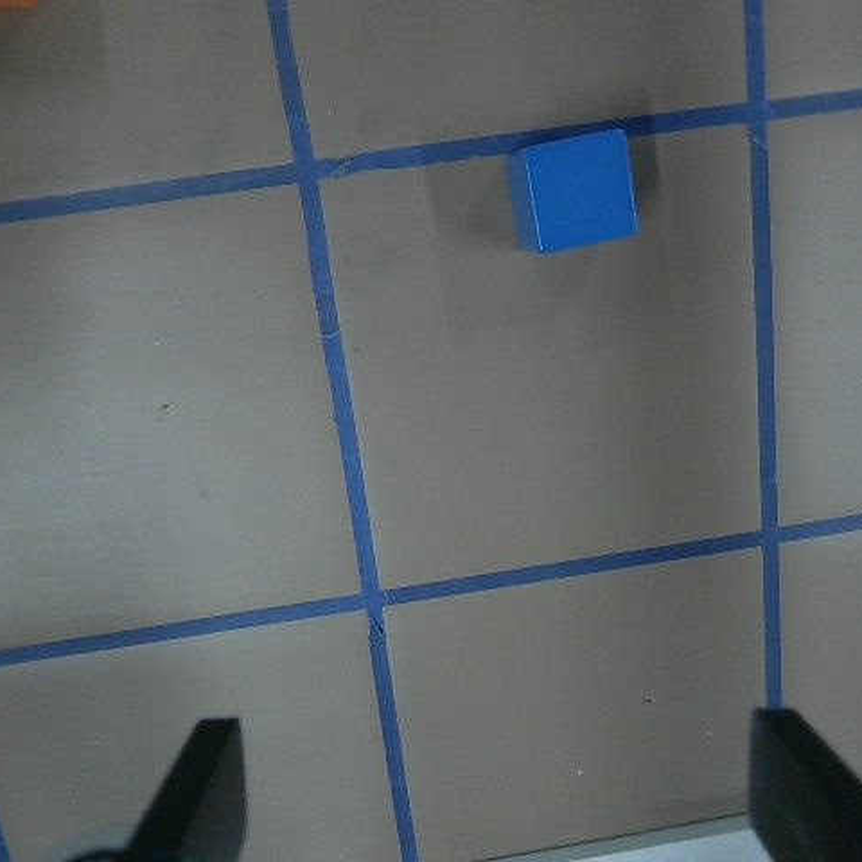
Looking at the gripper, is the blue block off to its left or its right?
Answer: The answer is right.
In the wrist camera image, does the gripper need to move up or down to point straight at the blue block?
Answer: Go up.
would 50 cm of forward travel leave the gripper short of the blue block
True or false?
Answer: false
